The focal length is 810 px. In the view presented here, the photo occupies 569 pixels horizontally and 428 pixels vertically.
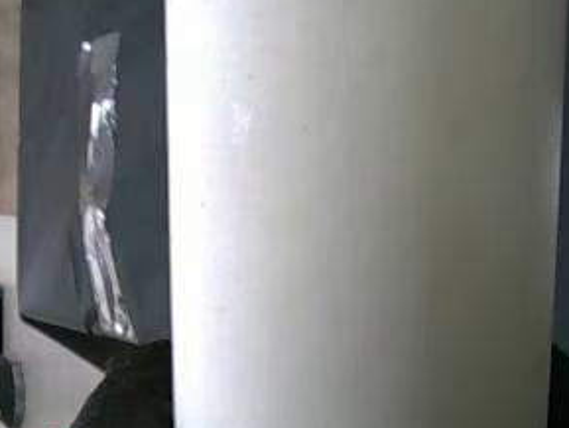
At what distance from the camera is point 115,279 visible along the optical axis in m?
0.41

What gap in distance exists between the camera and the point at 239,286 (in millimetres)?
61

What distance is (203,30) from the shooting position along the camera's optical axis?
2.51 inches

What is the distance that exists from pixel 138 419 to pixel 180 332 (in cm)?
1.0

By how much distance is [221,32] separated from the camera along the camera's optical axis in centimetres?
6.2

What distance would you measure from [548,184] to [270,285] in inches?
0.93

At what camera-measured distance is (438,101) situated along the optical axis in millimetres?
58

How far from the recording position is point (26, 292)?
0.57 meters

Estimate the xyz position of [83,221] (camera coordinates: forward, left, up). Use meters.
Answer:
(0.461, 0.116, -0.005)

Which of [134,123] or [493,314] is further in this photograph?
[134,123]

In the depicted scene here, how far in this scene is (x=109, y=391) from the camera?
75 millimetres

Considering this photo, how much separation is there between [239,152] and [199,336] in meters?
0.01

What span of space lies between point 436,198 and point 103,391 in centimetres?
3.8

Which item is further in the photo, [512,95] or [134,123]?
[134,123]

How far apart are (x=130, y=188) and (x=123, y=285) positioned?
4.9 centimetres

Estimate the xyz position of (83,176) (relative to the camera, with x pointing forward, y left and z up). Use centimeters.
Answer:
(46.3, 11.6, 2.1)

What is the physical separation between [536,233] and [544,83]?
1.2 centimetres

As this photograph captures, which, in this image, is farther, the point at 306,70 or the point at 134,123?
the point at 134,123

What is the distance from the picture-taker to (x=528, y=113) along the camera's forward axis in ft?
0.20

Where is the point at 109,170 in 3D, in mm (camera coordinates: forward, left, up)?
(424, 92, 22)

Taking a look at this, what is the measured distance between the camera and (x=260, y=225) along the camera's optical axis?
6.0cm
